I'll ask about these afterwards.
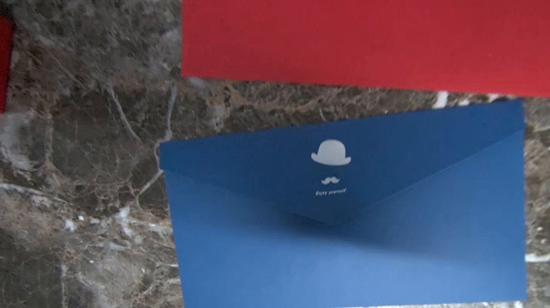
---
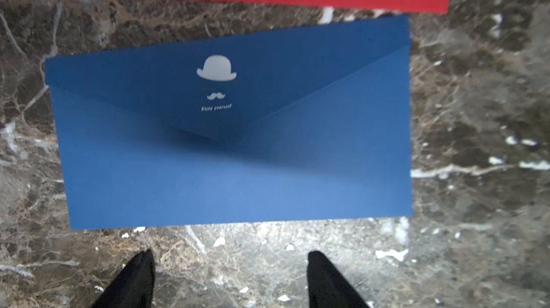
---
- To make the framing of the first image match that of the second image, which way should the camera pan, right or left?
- Right.
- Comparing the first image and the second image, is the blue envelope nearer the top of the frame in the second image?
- Yes.
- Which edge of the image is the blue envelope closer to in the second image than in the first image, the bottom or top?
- Top.
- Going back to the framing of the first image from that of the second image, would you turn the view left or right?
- Left.
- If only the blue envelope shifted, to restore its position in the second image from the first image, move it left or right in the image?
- Left.
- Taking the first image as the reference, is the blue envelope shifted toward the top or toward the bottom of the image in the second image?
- Toward the top.
